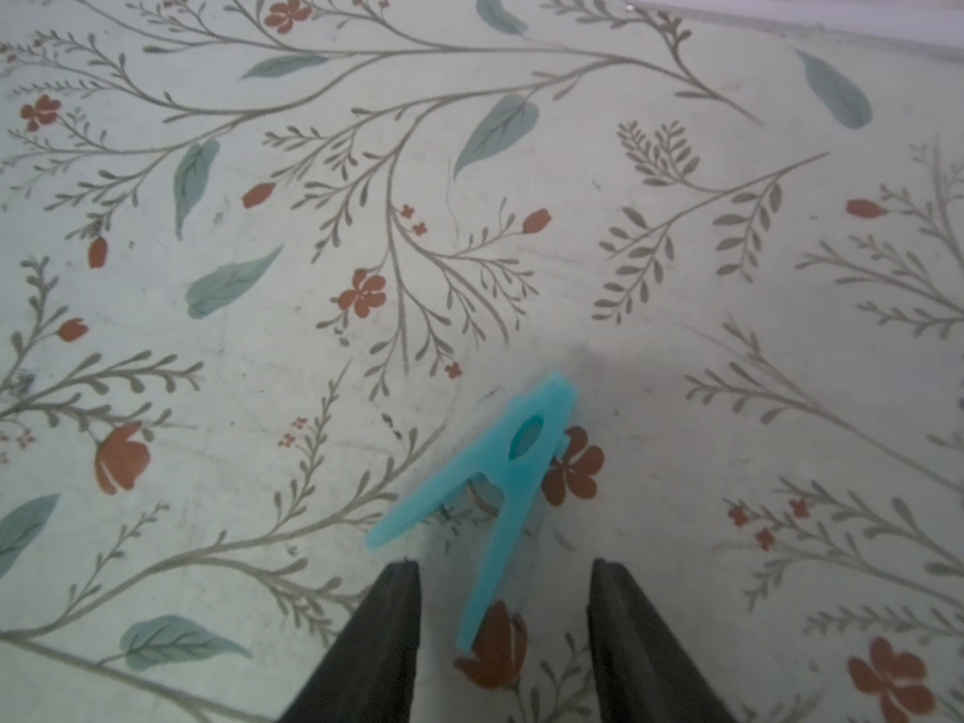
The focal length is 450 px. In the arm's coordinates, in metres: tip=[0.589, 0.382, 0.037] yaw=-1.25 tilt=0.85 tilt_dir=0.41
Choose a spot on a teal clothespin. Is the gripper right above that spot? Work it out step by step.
Teal clothespin: pixel (506, 471)
Spot straight below the gripper: (508, 589)
Error right in the image ≈ 0.001 m
Error up in the image ≈ 0.023 m
Image right, in the arm's axes = (cos(yaw), sin(yaw)) = (cos(-1.25), sin(-1.25)) = (0.315, -0.949)
Image up, in the arm's axes = (-sin(yaw), cos(yaw)) = (0.949, 0.315)
Move = error right * image right + error up * image up = 0.001 * (0.315, -0.949) + 0.023 * (0.949, 0.315) = (0.022, 0.006) m
Target = tip + move = (0.589, 0.382) + (0.022, 0.006) = (0.611, 0.388) m
Distance to move = sqrt(0.022^2 + 0.006^2) = 0.023 m
Lined up (within 0.02 m)? 0.023 >= 0.02, so no
